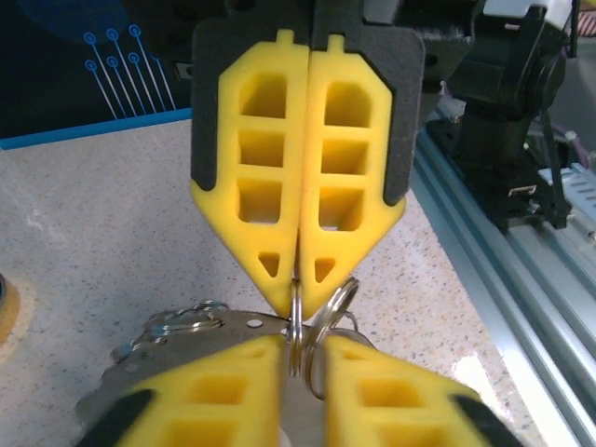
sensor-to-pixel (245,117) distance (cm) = 8.2
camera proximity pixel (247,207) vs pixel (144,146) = pixel (247,207)
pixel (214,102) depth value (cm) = 8.2
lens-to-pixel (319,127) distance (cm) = 8.3
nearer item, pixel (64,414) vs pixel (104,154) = pixel (64,414)
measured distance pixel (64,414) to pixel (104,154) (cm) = 39.7
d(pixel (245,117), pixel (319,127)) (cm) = 1.7
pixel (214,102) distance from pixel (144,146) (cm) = 51.6
